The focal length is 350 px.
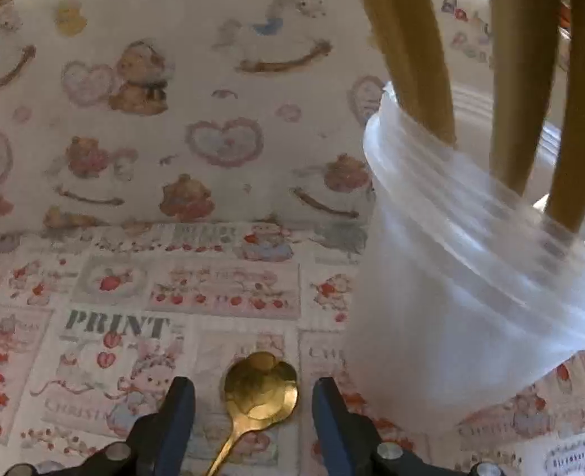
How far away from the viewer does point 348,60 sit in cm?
13.3

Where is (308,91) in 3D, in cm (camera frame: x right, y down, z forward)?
(0.8, -6.5, 14.2)

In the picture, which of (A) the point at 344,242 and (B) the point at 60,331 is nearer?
(B) the point at 60,331

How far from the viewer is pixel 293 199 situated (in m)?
0.183

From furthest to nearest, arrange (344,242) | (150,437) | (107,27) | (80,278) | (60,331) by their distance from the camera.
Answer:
1. (344,242)
2. (80,278)
3. (60,331)
4. (107,27)
5. (150,437)

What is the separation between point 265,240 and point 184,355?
0.253 ft

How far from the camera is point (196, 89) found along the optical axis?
13.6 centimetres

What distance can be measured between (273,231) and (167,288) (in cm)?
6.6

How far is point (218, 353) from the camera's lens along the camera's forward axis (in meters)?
0.132

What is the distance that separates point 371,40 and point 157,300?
15.1 cm

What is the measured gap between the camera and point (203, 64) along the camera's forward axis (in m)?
0.128

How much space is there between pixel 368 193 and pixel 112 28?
148 millimetres

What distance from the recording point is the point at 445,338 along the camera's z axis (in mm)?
75

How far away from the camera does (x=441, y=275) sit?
0.066 m

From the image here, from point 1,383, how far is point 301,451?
13.8 centimetres

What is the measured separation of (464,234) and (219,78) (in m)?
0.119

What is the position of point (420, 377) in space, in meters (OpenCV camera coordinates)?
(0.039, 0.039, 0.091)

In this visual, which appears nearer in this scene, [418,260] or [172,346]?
[418,260]

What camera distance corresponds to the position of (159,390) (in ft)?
0.382

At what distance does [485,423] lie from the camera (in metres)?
0.116

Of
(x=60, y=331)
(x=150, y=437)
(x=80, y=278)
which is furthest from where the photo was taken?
(x=80, y=278)

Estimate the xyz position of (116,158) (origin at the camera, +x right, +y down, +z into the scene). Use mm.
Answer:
(-85, -43, 152)
